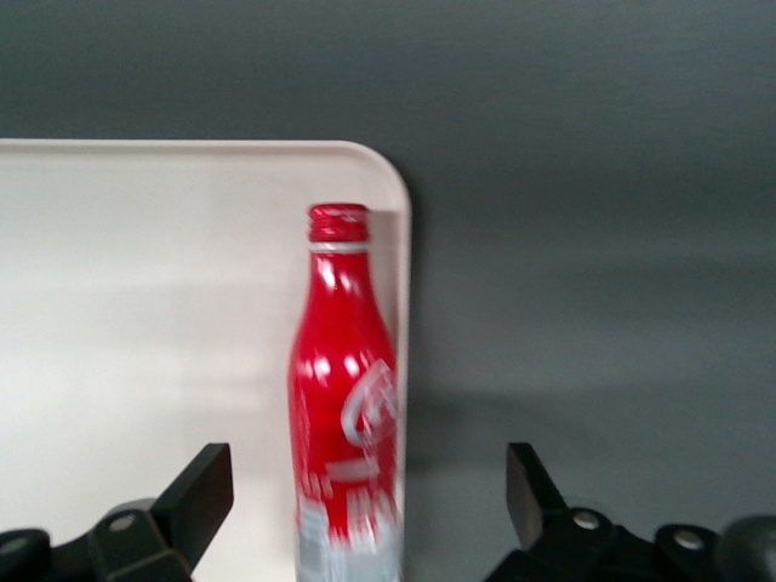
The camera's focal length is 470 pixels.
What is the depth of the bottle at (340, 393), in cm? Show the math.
Physical size ~ 5.1 cm
Edge pixels: (289, 395), (397, 391)
Apparent size = sqrt((397 - 289)**2 + (395 - 391)**2) = 108 px
Distance = focal length * physical size / apparent size = 470 * 5.1 / 108 = 22.2 cm
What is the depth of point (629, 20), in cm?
23.7
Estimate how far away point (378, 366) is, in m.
0.218
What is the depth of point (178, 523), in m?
0.108
